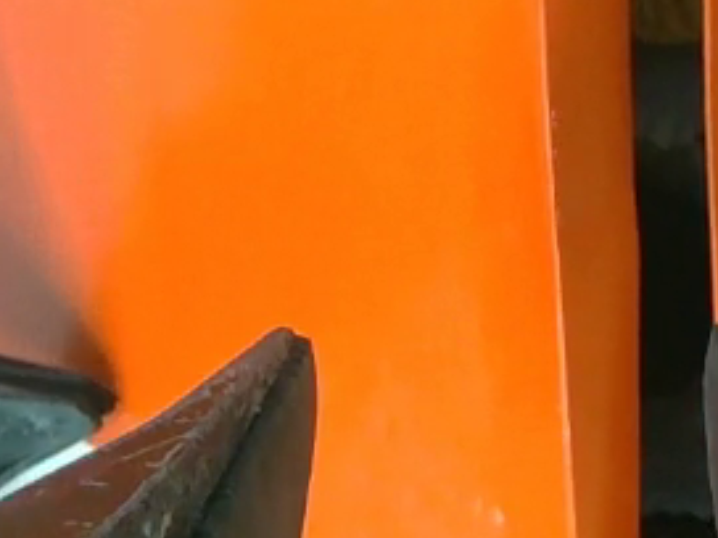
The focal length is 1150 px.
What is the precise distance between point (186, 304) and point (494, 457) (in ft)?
0.34

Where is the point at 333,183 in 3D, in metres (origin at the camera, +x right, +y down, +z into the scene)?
(-0.004, -0.017, 0.221)

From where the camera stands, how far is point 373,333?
22.3 cm

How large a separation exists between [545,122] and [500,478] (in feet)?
0.22

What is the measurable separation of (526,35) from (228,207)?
0.10 metres

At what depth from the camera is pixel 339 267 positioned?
22.7 cm

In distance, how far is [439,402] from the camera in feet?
0.70

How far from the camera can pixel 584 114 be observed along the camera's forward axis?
6.84 inches

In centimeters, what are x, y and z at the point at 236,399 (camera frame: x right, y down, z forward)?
(-1.2, 1.3, 11.7)

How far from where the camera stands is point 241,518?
0.357 ft

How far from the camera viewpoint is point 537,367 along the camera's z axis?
0.19m

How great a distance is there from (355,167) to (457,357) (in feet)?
0.13

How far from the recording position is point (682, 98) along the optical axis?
176mm

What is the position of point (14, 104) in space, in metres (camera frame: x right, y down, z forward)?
(-0.090, -0.045, 0.320)

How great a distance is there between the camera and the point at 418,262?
0.21 metres

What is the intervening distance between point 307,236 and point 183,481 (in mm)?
137

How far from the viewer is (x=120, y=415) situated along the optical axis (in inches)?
12.74
